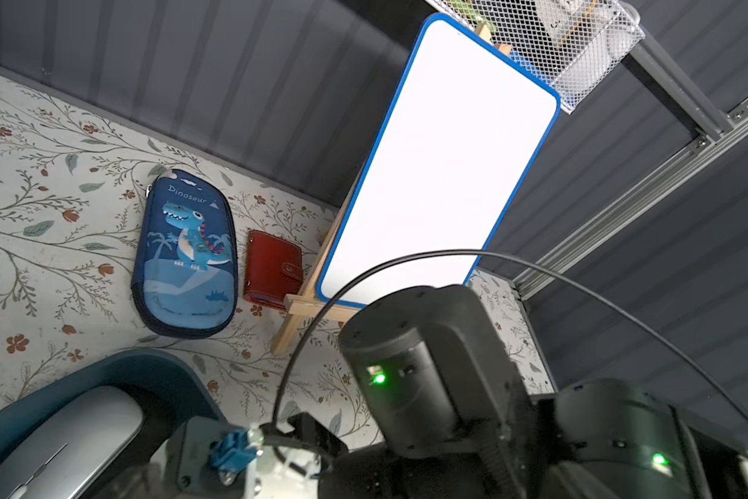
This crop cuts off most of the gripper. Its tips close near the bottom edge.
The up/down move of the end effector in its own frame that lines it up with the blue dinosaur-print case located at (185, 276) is 130 millimetres down.
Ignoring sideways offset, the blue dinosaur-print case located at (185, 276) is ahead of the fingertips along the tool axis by 325 millimetres.
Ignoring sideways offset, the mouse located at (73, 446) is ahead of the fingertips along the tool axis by 141 millimetres.
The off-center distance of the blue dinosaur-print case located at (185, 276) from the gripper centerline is 177 millimetres to the left.
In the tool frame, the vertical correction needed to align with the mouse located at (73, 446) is 158 millimetres down.
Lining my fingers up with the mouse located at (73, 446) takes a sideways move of 198 millimetres to the left.
